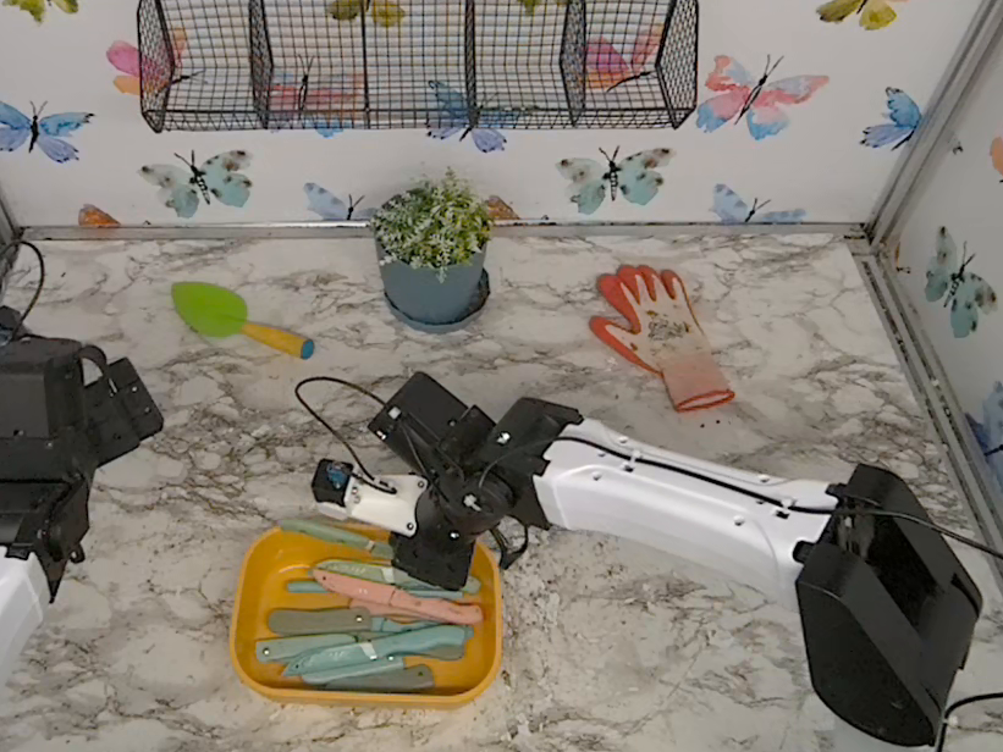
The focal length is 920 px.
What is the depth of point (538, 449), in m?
0.617
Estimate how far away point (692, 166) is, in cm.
120.0
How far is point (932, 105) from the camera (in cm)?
110.9
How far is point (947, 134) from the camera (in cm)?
112.0
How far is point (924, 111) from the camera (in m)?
1.123
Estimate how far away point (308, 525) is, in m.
0.869
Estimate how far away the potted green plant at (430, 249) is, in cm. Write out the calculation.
Edges: (375, 249), (484, 249)
Real size ≈ 12.2 cm
Size in the image = 484 - 375 = 109 px
Depth = focal length * real size / size in the image = 920 * 12.2 / 109 = 103.0 cm
